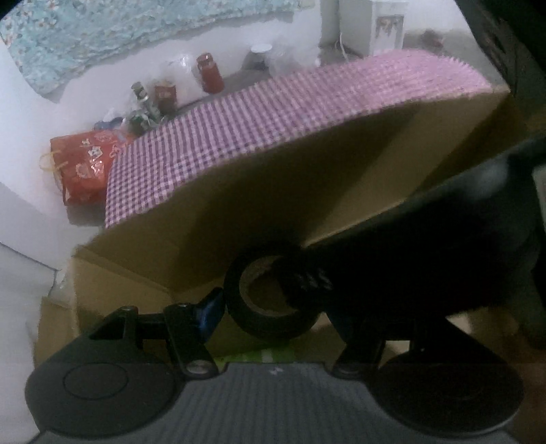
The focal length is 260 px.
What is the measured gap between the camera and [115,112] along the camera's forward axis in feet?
2.916

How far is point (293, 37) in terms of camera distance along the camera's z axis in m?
0.981

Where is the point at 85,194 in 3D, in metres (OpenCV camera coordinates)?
(-0.579, -0.118, 0.612)

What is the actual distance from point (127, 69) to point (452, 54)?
1.821 meters

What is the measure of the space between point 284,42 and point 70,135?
102.4 centimetres

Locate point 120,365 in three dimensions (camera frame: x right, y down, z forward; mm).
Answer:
(-42, 36, 53)

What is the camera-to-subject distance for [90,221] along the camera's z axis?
76.0 cm

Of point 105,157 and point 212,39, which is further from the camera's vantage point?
point 212,39

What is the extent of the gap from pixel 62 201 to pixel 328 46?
1.369 m

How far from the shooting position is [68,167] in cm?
57.1

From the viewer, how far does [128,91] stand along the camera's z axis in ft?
2.897

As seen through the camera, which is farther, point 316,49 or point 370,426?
point 316,49

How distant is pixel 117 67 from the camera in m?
0.763

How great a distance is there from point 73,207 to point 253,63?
1.012 meters

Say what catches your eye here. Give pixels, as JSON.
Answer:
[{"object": "cardboard box", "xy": [136, 259]}]

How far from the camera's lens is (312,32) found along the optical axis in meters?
0.983

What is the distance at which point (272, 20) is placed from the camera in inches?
34.33

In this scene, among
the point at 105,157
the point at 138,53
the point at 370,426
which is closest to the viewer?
the point at 370,426
